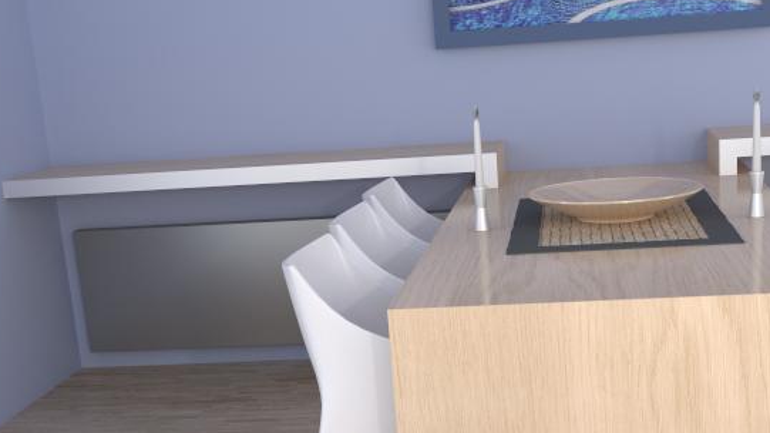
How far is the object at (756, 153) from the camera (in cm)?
344.0
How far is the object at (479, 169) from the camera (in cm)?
353.6
